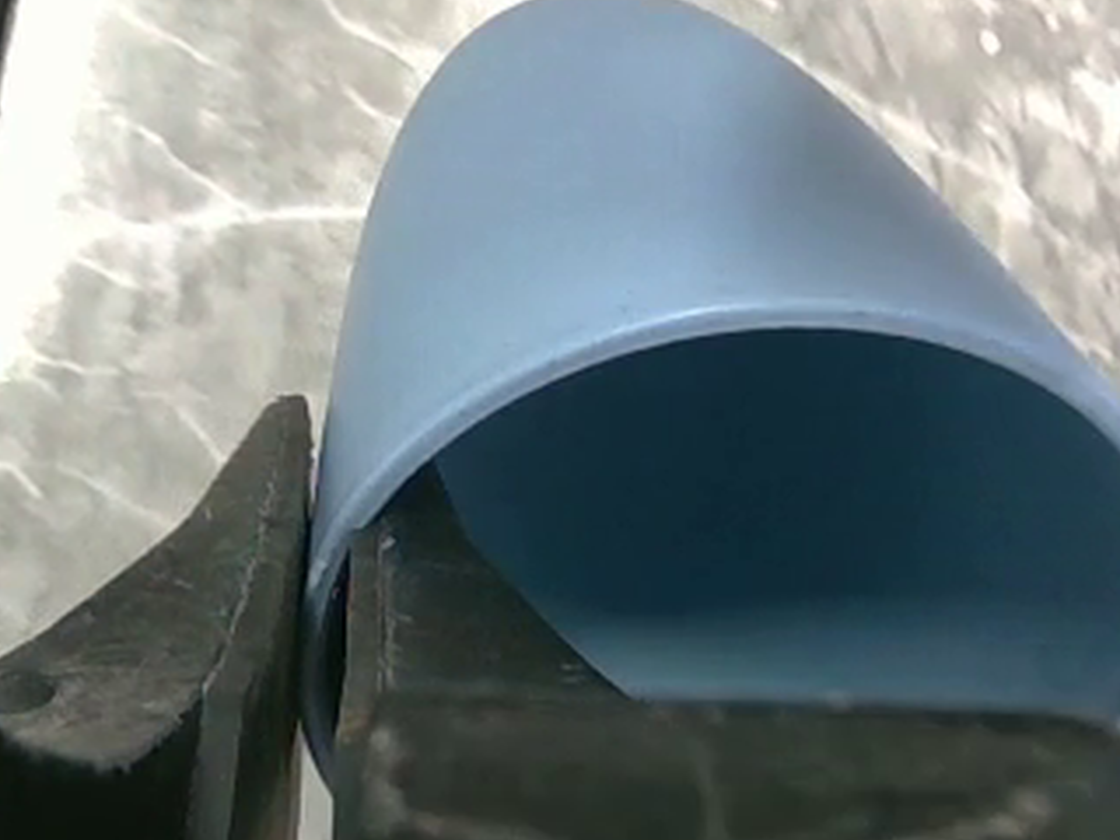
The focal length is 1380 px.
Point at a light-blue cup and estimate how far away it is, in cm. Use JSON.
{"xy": [736, 404], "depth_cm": 18.5}
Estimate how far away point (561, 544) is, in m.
0.176
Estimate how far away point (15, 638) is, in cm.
30.5
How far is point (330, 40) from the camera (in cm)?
34.9
